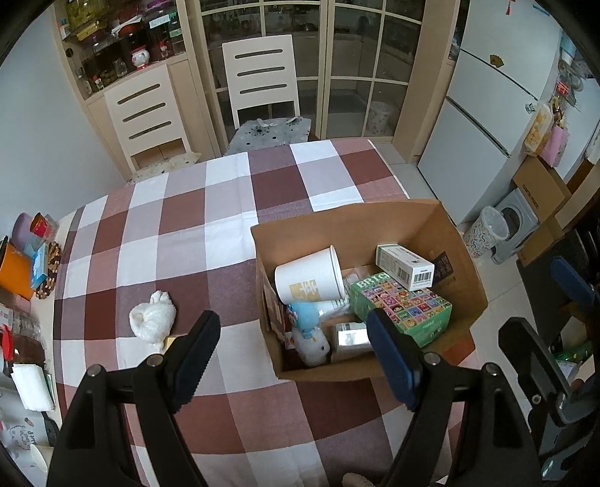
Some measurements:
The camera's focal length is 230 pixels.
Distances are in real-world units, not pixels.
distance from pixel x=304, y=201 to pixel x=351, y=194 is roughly 95 mm
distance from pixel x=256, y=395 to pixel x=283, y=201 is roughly 338 mm
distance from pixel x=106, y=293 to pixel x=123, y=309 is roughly 66 mm
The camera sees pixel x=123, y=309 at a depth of 314 mm.
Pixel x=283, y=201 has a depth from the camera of 439 mm.
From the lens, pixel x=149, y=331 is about 254 mm away.
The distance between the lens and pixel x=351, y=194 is 449 mm.
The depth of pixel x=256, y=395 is 262 mm.
